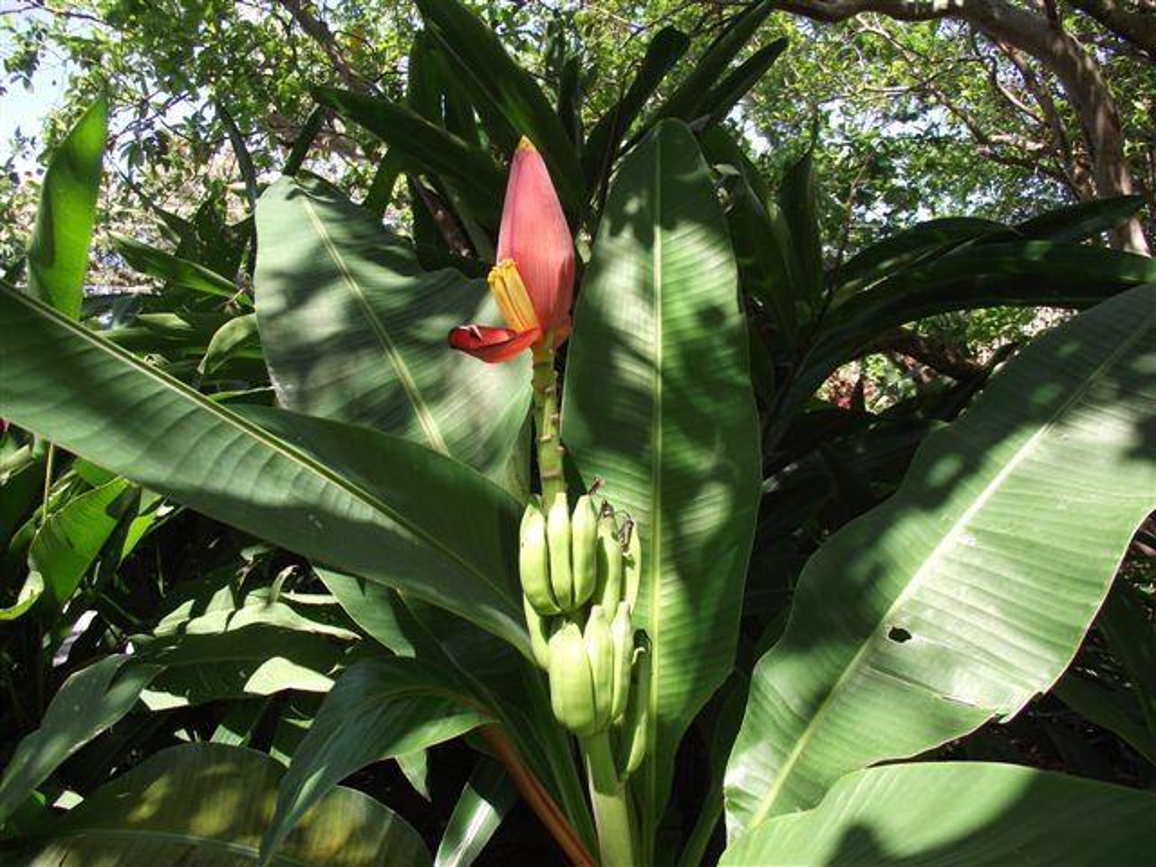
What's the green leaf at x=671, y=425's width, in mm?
132 mm
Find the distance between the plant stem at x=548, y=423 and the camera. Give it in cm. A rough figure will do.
100 cm
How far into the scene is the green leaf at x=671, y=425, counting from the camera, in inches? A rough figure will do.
44 in
